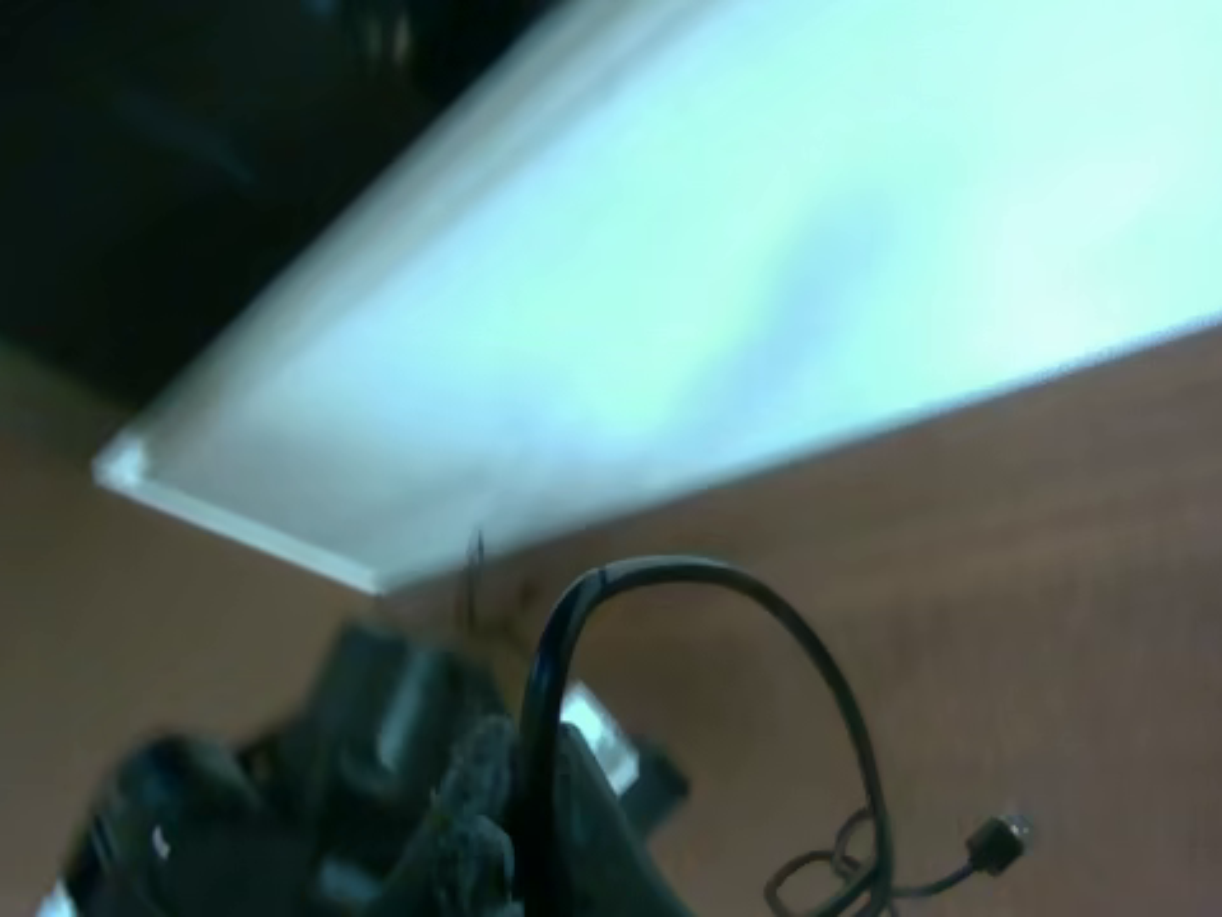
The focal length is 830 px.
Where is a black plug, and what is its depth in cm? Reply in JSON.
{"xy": [999, 839], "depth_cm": 46.3}
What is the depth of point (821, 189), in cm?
47.4
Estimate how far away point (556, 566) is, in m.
0.885
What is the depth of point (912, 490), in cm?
60.5
